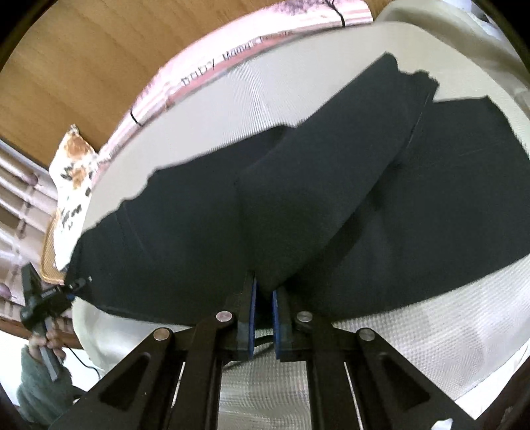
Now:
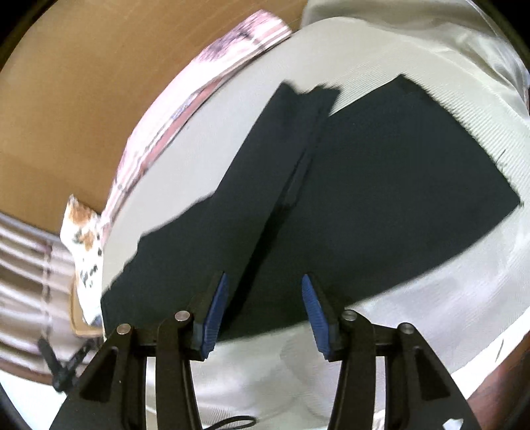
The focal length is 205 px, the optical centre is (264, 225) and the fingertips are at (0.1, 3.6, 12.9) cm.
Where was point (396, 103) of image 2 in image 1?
[482, 118]
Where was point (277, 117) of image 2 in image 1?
[382, 84]
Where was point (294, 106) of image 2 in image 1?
[397, 78]
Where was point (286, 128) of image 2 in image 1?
[393, 98]
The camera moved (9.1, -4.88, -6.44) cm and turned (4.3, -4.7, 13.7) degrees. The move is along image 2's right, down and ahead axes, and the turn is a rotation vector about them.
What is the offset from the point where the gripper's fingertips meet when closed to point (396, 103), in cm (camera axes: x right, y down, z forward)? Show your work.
Same point in image 1: (482, 118)
Lens distortion: too large to triangulate
Depth by eye ≈ 15.7 cm
Right of the camera ≈ 14.3 cm
Down from the camera ≈ -13.3 cm
From the fingertips = (right, down, depth) − fingertips = (14.3, -13.3, 15.7) − (0.1, 3.6, 12.9) = (14.2, -16.9, 2.8) cm
Would closing now pinch that exact spot? no
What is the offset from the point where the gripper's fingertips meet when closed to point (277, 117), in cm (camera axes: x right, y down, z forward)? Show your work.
Same point in image 1: (382, 84)
Lens distortion: too large to triangulate
Depth by eye ≈ 22.5 cm
Right of the camera ≈ 1.6 cm
Down from the camera ≈ -13.2 cm
From the fingertips = (right, down, depth) − fingertips = (1.6, -13.2, 22.5) − (0.1, 3.6, 12.9) = (1.5, -16.8, 9.6) cm
Would closing now pinch that exact spot? no
